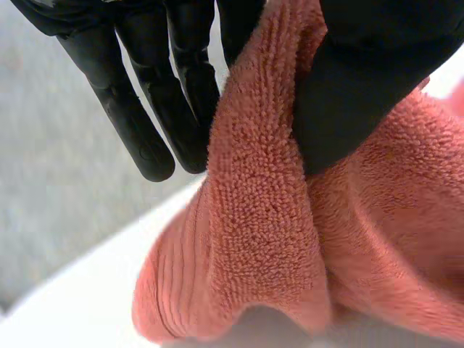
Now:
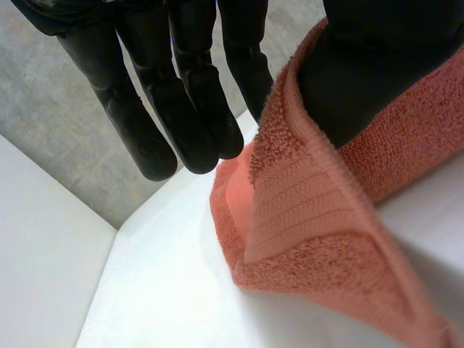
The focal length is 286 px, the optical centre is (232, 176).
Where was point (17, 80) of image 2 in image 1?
out of view
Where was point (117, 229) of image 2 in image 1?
[4, 310]
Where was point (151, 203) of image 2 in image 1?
[52, 288]
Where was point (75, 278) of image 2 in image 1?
out of view
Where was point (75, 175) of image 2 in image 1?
out of view
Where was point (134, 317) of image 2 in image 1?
out of view
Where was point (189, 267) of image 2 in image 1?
out of view
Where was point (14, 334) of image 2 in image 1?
out of view
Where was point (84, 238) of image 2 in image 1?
out of view
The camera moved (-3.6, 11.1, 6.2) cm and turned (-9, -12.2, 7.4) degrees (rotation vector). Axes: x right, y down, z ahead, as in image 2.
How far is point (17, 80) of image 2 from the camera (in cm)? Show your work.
Same point in image 1: out of view, so can't triangulate
Estimated depth ≈ 55.0 cm
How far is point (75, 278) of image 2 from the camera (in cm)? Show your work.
Same point in image 1: out of view, so can't triangulate
Estimated depth ≈ 44.0 cm
